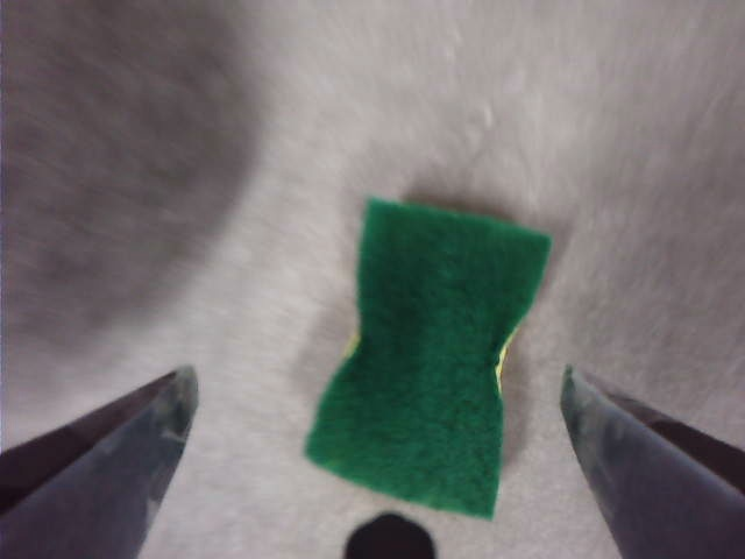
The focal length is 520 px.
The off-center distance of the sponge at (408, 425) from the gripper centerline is 0.9 cm right.
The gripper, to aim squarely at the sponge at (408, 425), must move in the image down.
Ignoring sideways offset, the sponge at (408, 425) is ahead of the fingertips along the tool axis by 3.1 cm.
